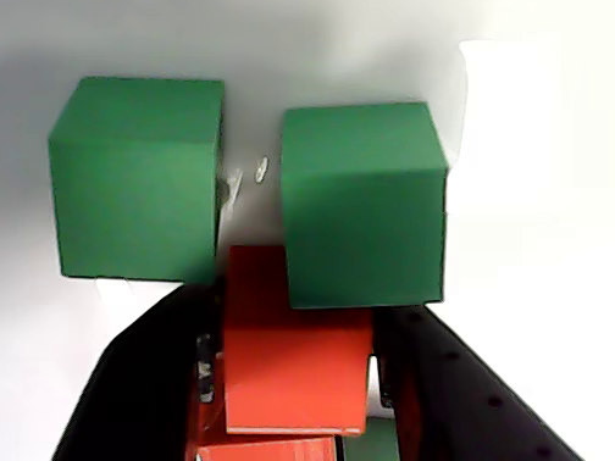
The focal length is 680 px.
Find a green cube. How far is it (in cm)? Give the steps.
Pixel: (133, 143)
Opposite edges: (51, 175), (215, 182)
Size in the image = sqrt((215 - 51)^2 + (182 - 175)^2) = 164 px
True size ≈ 2.1 cm
Distance from the camera = focal length * true size / size in the image = 680 * 2.1 / 164 = 8.7 cm
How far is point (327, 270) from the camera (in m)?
0.087
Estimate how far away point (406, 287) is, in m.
0.087
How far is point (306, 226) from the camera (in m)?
0.085
